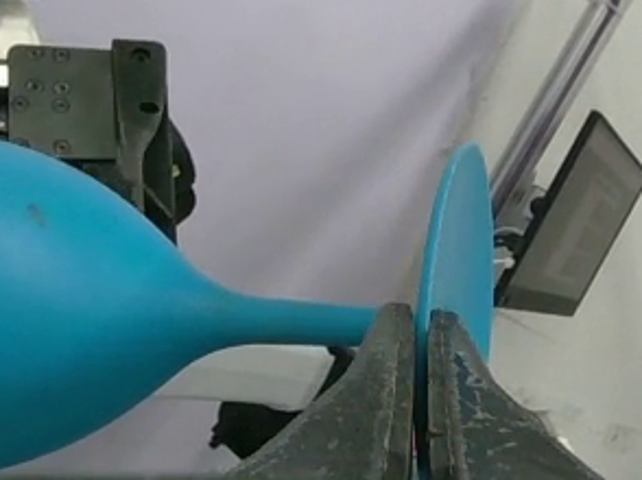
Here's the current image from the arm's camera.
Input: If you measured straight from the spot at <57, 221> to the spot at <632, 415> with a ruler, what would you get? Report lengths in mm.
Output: roughly 1244 mm
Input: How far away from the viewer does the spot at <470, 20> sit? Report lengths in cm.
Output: roughly 97.1 cm
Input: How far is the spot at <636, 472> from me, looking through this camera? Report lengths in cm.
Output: roughly 127.4 cm
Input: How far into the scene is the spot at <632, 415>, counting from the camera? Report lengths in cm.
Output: roughly 124.5 cm
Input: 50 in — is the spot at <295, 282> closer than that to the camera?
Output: yes
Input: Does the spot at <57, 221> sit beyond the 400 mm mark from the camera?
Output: no
